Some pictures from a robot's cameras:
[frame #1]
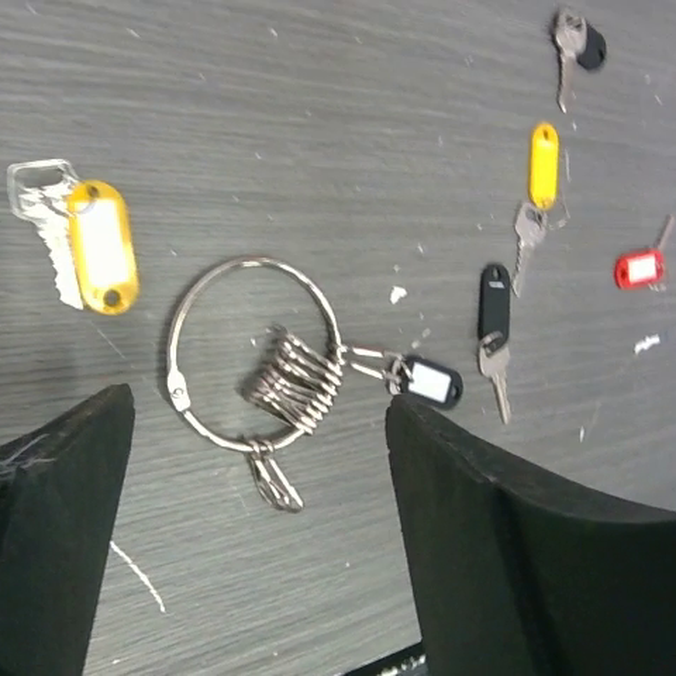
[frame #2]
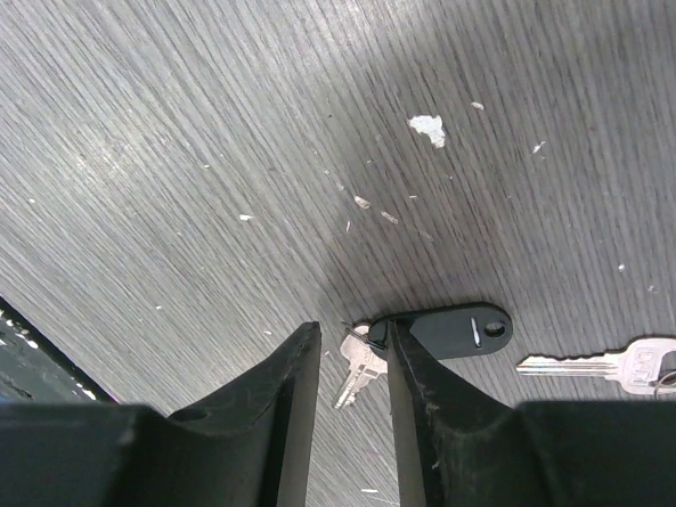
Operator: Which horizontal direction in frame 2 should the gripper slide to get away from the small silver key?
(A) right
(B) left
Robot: B
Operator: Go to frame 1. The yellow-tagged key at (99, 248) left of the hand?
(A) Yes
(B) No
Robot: A
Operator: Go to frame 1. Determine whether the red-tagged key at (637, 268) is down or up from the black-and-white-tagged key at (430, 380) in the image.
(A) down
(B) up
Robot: B
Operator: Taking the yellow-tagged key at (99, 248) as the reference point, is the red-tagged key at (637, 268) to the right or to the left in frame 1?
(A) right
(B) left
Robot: A
